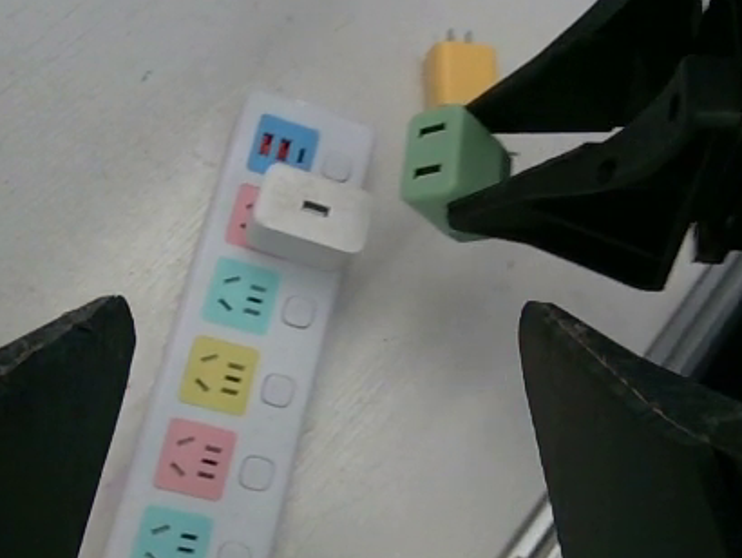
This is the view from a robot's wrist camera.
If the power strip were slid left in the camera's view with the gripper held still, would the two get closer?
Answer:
No
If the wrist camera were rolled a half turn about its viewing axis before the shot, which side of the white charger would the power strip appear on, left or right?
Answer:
Right
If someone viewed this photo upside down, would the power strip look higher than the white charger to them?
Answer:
Yes
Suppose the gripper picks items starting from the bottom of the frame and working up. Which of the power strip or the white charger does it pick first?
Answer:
The power strip
